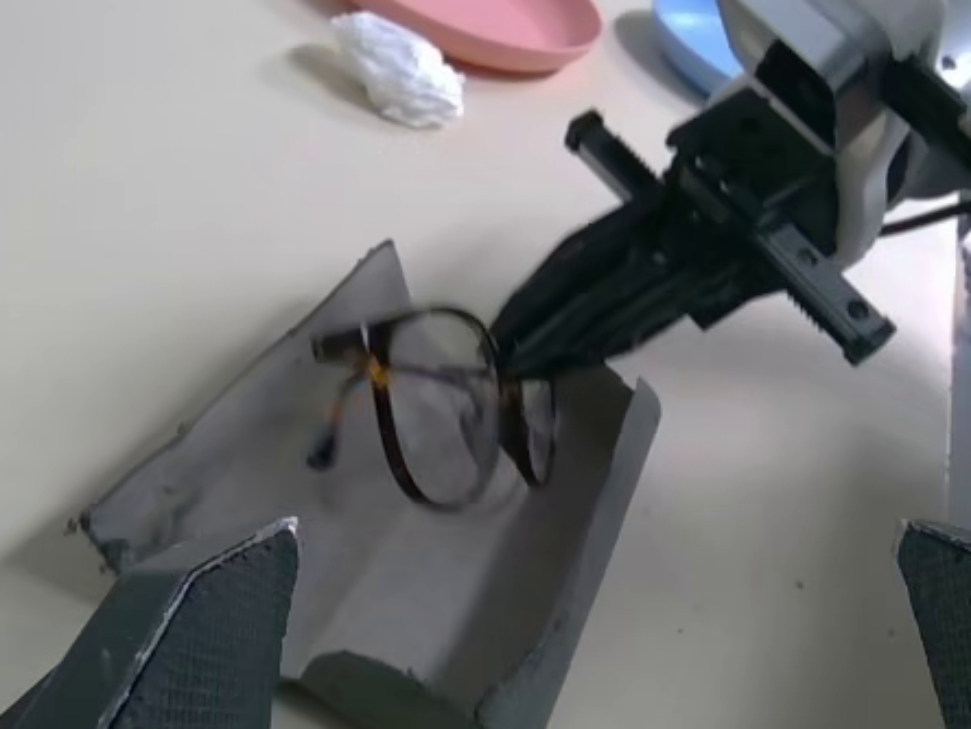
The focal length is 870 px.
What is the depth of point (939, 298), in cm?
51.2
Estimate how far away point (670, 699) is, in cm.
24.9
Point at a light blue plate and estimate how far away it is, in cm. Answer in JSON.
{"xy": [685, 7], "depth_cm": 65.9}
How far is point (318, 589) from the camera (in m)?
0.229
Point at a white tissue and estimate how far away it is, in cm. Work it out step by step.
Location: (403, 73)
Endpoints: (350, 16), (446, 122)
Span in the image = √((446 - 350)² + (122 - 16)²) = 143 px
Actual span ≈ 6.5 cm
Distance from the camera = focal length × actual span / span in the image = 870 × 6.5 / 143 = 39.5 cm
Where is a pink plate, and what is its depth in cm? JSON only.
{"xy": [490, 3], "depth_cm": 55.6}
